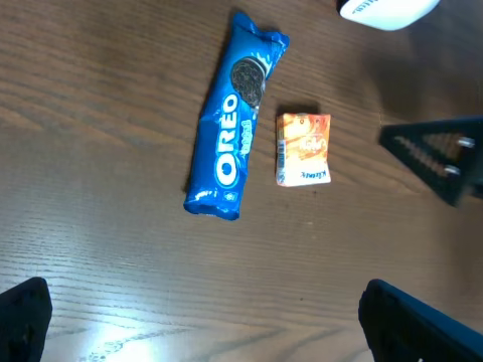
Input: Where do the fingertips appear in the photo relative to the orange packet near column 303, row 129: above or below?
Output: Below.
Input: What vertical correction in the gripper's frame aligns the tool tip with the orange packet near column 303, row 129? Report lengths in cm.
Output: 2.5 cm down.
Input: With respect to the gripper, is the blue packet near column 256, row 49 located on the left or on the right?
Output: Right.
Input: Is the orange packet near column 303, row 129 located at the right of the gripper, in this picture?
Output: Yes.
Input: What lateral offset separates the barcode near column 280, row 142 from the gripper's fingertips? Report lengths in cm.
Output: 7.9 cm to the right.
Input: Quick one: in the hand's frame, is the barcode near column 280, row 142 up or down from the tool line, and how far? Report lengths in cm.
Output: 4.0 cm down.
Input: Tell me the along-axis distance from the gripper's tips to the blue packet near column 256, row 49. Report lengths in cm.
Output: 26.3 cm.
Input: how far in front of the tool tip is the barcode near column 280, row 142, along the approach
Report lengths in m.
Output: 0.251 m.
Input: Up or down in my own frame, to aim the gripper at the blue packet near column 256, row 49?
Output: Up.
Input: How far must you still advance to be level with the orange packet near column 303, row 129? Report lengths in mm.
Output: 250 mm.
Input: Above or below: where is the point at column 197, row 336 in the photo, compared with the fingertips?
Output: Below.
